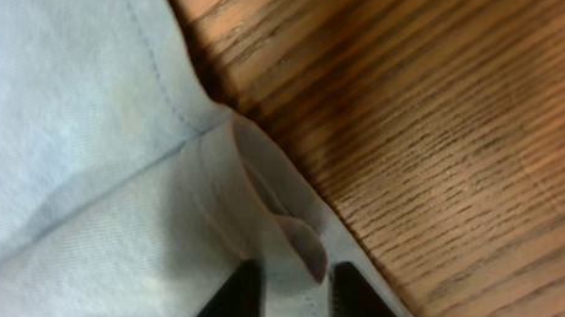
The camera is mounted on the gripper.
### Estimate how far from the lens the spot at pixel [244, 312] is. (in centimeters) A rough figure will do.
7 cm

### Quick one: depth of the spot at pixel [11, 64] in centimeters? A rough figure will do.
10 cm

### ok so the spot at pixel [266, 36] and the spot at pixel [48, 192], which one is further away from the camera in this shot
The spot at pixel [48, 192]

### What is the Euclidean distance between the spot at pixel [244, 312] and the spot at pixel [11, 64] in centimeters? A rough figure will do.
9 cm

### How far off is the spot at pixel [511, 247] from whoever took this picture in centimeters? A rough figure will do.
11 cm

### How much distance separates the camera from the spot at pixel [403, 122] in centimeters? A rough figure will do.
10 cm

### Give me the range from the camera to the spot at pixel [70, 38]. (in centimeters) A rough figure will do.
10 cm

